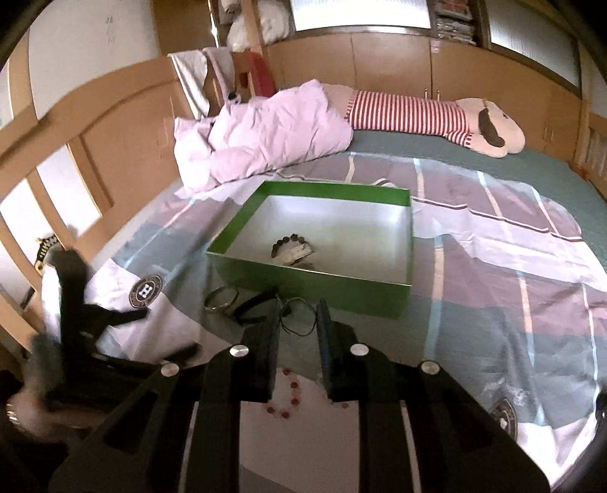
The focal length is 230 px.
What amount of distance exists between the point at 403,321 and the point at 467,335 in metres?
0.095

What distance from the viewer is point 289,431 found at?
0.629ft

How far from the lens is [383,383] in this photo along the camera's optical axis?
5.7cm

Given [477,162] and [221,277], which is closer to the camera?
[221,277]

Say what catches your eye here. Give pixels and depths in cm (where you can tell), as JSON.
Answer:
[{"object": "metal bangle", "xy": [221, 299]}, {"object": "striped plush toy", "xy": [436, 117], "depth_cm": 71.2}, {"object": "green box", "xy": [314, 280], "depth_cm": 27.0}, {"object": "dark bead bracelet", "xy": [290, 241]}, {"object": "thin black cord", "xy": [298, 325]}, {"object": "wooden headboard", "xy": [113, 125]}]

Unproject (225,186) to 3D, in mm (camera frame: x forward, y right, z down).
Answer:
(614, -207, -170)

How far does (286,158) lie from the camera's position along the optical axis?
0.618 metres

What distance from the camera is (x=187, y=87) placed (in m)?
0.591

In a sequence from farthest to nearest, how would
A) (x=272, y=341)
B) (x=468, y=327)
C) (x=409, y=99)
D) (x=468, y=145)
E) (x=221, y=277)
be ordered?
(x=409, y=99) > (x=468, y=145) > (x=221, y=277) > (x=468, y=327) > (x=272, y=341)

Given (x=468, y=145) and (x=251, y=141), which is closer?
(x=251, y=141)

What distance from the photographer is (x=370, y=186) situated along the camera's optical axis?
0.380 m

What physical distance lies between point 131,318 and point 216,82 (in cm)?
89.2

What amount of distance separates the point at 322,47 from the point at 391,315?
1.212 meters

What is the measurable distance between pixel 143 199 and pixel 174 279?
0.385 meters

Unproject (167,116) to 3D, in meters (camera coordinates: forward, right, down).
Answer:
(0.578, -0.427, -0.423)

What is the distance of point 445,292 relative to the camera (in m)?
0.283

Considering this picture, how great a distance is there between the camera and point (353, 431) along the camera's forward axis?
7.17 inches

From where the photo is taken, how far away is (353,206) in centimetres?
41.4
